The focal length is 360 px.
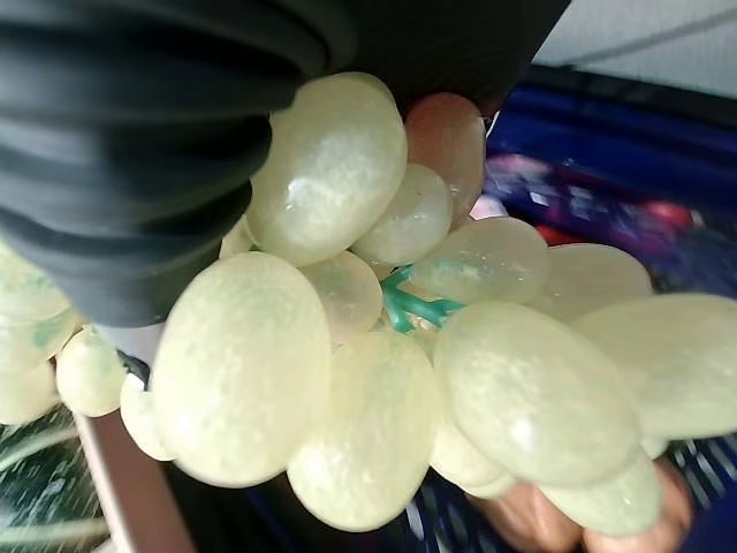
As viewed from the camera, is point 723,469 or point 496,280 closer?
point 496,280

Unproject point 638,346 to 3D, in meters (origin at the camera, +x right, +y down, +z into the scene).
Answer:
(0.049, 0.009, 0.063)

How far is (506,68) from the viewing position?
0.084 m

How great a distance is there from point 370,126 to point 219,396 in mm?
50

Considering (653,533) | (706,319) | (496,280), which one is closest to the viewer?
(706,319)

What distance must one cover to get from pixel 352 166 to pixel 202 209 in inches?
1.00

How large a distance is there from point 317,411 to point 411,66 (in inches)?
2.75

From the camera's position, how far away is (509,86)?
0.303ft

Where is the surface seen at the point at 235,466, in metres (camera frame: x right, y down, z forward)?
(-0.017, 0.025, 0.054)

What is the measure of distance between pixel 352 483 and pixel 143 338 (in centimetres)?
4.1

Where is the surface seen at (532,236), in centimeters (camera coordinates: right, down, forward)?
(4.5, -1.5, 9.2)

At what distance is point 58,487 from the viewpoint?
8.46 inches

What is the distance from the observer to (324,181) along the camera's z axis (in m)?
0.063

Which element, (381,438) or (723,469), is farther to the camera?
(723,469)

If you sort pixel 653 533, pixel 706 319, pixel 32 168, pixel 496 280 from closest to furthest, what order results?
pixel 32 168, pixel 706 319, pixel 496 280, pixel 653 533

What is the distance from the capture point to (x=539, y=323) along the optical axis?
63 millimetres

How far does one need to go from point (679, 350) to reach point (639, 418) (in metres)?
0.013

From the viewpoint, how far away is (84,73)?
1.39 inches

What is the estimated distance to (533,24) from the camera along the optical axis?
0.074m

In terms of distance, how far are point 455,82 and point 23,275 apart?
107 mm

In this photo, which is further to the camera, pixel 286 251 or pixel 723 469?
pixel 723 469

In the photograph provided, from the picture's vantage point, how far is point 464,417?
65mm

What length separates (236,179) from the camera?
0.052 metres
